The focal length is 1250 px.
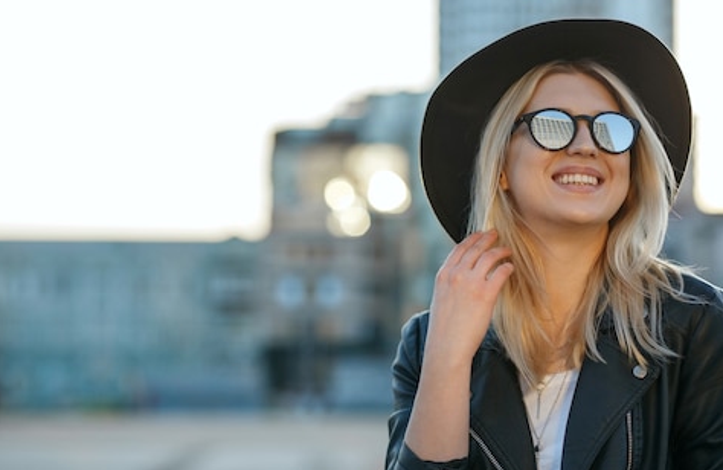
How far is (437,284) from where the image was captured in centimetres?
226

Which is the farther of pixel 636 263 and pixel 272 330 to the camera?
pixel 272 330

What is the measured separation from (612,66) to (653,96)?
106mm

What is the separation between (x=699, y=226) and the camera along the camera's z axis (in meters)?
61.6

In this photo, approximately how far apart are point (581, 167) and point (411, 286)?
61585 millimetres

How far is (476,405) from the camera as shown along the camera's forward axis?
2.24 meters

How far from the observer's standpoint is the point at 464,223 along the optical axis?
261 cm

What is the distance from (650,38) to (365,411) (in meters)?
44.6

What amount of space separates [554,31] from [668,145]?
0.37 meters

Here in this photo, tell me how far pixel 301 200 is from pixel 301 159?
3.77 metres

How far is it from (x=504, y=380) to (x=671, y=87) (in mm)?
653

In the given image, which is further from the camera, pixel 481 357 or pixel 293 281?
pixel 293 281

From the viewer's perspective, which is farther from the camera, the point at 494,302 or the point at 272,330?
the point at 272,330

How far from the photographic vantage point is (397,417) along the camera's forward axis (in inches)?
92.9

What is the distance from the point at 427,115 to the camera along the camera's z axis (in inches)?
98.5

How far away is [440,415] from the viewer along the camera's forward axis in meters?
2.15

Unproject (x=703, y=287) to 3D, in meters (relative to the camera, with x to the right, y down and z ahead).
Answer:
(0.62, 0.10, 2.26)

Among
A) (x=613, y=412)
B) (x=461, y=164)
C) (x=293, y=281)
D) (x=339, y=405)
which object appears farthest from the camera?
(x=293, y=281)

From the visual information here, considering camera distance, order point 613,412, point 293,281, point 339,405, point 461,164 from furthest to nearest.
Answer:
point 293,281
point 339,405
point 461,164
point 613,412

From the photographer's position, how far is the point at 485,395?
2251 millimetres

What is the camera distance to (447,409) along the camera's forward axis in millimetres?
2156

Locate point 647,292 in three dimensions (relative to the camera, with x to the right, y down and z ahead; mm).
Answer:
(518, 104, 2264)

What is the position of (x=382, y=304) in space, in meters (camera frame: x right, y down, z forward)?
(1.13, 3.80, 68.37)
